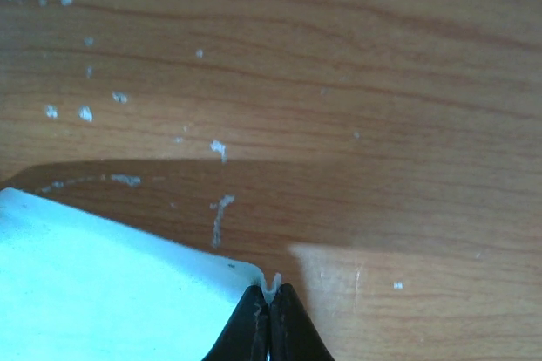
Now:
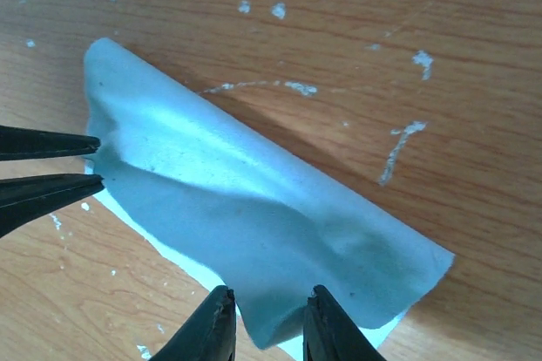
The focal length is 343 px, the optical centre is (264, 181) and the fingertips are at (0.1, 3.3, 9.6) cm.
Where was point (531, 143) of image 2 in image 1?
[309, 200]
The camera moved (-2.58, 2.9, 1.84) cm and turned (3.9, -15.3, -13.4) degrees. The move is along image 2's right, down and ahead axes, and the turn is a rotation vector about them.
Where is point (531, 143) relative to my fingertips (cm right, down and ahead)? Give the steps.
In image 1: (309, 200)
Lens distortion: small
Corrected for the turn = (309, 200) rotated by (-3.9, 15.3, 13.4) degrees = (399, 248)
Disparity in x = 399 − 531 = -132 px
Pixels from centre = 399 − 264 = 135 px
Depth = (focal length × move right − pixels from centre × move ahead) / disparity = (343 × (-2.58) − 135 × 1.84) / (-132) = (-884.94 − 248.4) / (-132) = -1133.34 / (-132) = 8.6 cm
Right of the camera = (x − centre x) × depth / focal length = (531 − 264) × 8.6 / 343 = 6.7 cm
Down from the camera = (y − centre y) × depth / focal length = (143 − 181) × 8.6 / 343 = -1.0 cm
Offset = (right, down, depth) − fingertips = (6.7, -1.0, 8.6) − (0.1, 3.3, 9.6) = (6.6, -4.3, -1.0) cm
Would closing now pinch that exact spot? no
